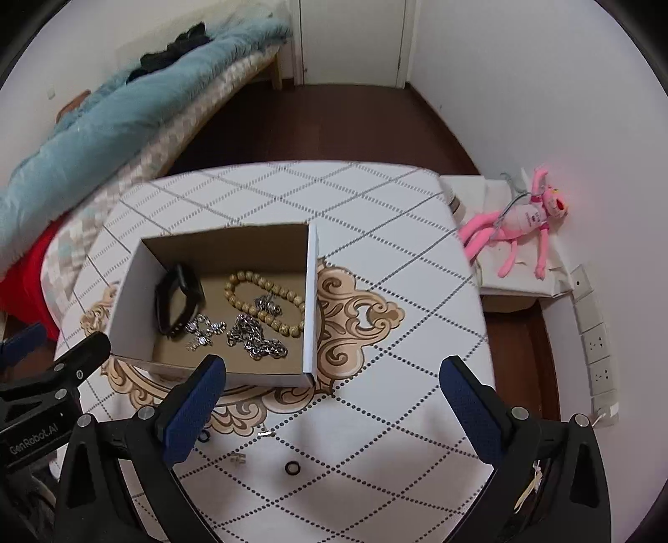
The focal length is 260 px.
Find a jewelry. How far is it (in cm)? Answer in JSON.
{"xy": [256, 312], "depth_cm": 23.5}
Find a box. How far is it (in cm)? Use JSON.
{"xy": [282, 253], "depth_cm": 23.4}
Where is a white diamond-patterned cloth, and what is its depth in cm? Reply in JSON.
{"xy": [388, 463], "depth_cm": 17.4}
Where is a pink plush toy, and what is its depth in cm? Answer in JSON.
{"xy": [520, 221], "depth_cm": 56.3}
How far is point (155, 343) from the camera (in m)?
0.218
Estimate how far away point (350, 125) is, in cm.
126.2
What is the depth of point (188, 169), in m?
1.070
